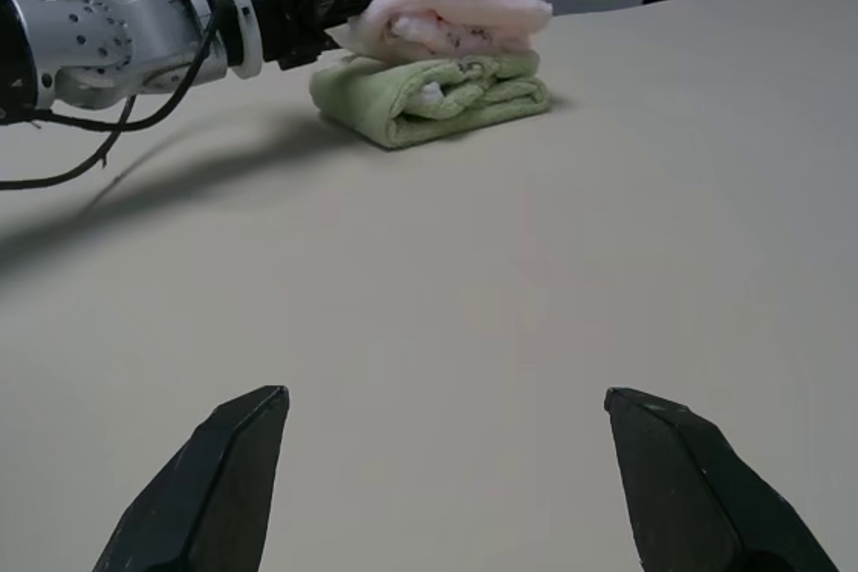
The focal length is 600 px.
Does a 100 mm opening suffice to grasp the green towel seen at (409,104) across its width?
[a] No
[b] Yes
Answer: b
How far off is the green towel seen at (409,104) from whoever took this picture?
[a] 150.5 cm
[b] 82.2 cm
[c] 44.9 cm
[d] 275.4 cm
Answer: c
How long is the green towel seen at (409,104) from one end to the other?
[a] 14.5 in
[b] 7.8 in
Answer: b
